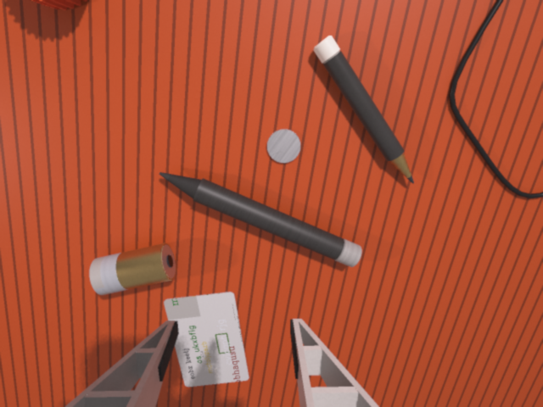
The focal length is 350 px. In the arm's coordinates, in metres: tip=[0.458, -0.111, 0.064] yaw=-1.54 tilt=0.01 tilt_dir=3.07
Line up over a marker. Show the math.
Marker: at (267, 219)
Spot straight below the gripper: (248, 206)
Gap right in the image ~ 0.012 m
Gap up in the image ~ -0.008 m
Image right, in the arm's axes = (cos(yaw), sin(yaw)) = (cos(-1.54), sin(-1.54)) = (0.031, -1.000)
Image up, in the arm's axes = (-sin(yaw), cos(yaw)) = (1.000, 0.031)
Move = gap right * image right + gap up * image up = 0.012 * (0.031, -1.000) + (-0.008) * (1.000, 0.031) = (-0.008, -0.012) m
Target = tip + move = (0.458, -0.111) + (-0.008, -0.012) = (0.450, -0.123) m
Length of the move = sqrt((-0.008)**2 + (-0.012)**2) = 0.014 m
Lined up to begin with (within 0.02 m)? 0.014 < 0.02, so yes
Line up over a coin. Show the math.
Coin: at (283, 146)
Spot straight below the gripper: (248, 206)
Gap right in the image ~ 0.023 m
Gap up in the image ~ 0.037 m
Image right, in the arm's axes = (cos(yaw), sin(yaw)) = (cos(-1.54), sin(-1.54)) = (0.031, -1.000)
Image up, in the arm's axes = (-sin(yaw), cos(yaw)) = (1.000, 0.031)
Move = gap right * image right + gap up * image up = 0.023 * (0.031, -1.000) + 0.037 * (1.000, 0.031) = (0.038, -0.022) m
Target = tip + move = (0.458, -0.111) + (0.038, -0.022) = (0.496, -0.133) m
Length of the move = sqrt(0.038**2 + (-0.022)**2) = 0.044 m
Lined up to begin with (within 0.02 m)? 0.044 >= 0.02, so no
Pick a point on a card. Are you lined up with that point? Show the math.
Card: at (208, 338)
Spot straight below the gripper: (248, 206)
Gap right in the image ~ -0.036 m
Gap up in the image ~ -0.115 m
Image right, in the arm's axes = (cos(yaw), sin(yaw)) = (cos(-1.54), sin(-1.54)) = (0.031, -1.000)
Image up, in the arm's axes = (-sin(yaw), cos(yaw)) = (1.000, 0.031)
Move = gap right * image right + gap up * image up = -0.036 * (0.031, -1.000) + (-0.115) * (1.000, 0.031) = (-0.116, 0.032) m
Target = tip + move = (0.458, -0.111) + (-0.116, 0.032) = (0.342, -0.079) m
Length of the move = sqrt((-0.116)**2 + 0.032**2) = 0.120 m
Lined up (within 0.02 m)? 0.120 >= 0.02, so no
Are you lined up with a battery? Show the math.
Battery: at (132, 269)
Spot straight below the gripper: (248, 206)
Gap right in the image ~ -0.077 m
Gap up in the image ~ -0.039 m
Image right, in the arm's axes = (cos(yaw), sin(yaw)) = (cos(-1.54), sin(-1.54)) = (0.031, -1.000)
Image up, in the arm's axes = (-sin(yaw), cos(yaw)) = (1.000, 0.031)
Move = gap right * image right + gap up * image up = -0.077 * (0.031, -1.000) + (-0.039) * (1.000, 0.031) = (-0.041, 0.076) m
Target = tip + move = (0.458, -0.111) + (-0.041, 0.076) = (0.417, -0.035) m
Length of the move = sqrt((-0.041)**2 + 0.076**2) = 0.086 m
Lined up (within 0.02 m)? 0.086 >= 0.02, so no
